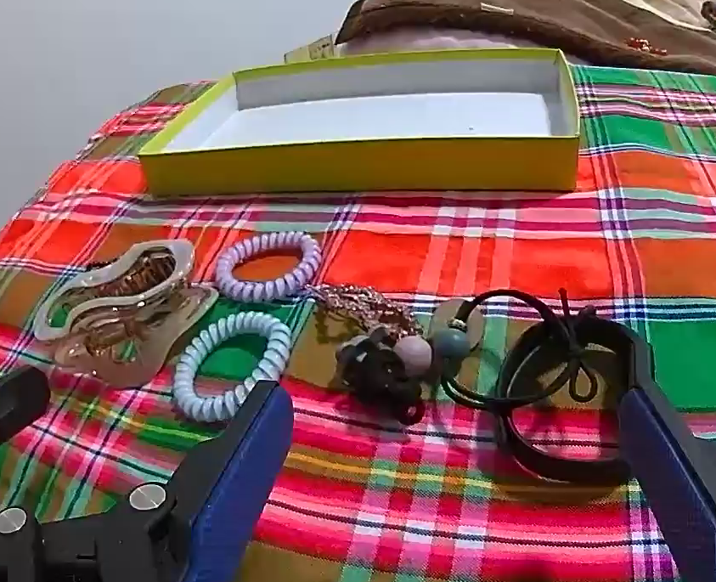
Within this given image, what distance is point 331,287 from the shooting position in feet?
0.759

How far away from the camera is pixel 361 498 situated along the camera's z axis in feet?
0.526

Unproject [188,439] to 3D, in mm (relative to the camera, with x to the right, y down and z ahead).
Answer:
(-67, 57, 190)

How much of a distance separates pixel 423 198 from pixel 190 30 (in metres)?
1.010

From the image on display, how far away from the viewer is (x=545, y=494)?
14.8 centimetres

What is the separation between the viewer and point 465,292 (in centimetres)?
21.9

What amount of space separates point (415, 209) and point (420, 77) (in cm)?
16.7

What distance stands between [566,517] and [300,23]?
1370 millimetres

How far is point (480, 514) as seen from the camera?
14.8 centimetres

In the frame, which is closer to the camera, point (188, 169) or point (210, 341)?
point (210, 341)

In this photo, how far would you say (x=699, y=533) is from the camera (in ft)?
0.212

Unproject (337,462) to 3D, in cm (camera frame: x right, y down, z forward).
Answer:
(-0.8, 5.8, 17.3)

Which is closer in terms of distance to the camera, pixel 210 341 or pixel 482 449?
pixel 482 449

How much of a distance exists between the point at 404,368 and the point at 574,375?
58 millimetres

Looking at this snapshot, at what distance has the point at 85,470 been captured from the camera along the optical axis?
186 mm

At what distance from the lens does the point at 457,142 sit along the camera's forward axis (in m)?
0.258

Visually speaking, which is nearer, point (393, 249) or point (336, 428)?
point (336, 428)

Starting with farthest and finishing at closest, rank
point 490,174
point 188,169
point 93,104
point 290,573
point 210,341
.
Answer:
point 93,104 → point 188,169 → point 490,174 → point 210,341 → point 290,573

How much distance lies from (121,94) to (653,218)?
3.461 ft

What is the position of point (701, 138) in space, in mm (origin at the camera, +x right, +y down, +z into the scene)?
(224, -100, 279)

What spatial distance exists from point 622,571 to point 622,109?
12.29 inches

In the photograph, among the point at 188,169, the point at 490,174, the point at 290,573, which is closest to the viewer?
the point at 290,573

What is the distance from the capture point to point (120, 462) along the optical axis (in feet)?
0.610
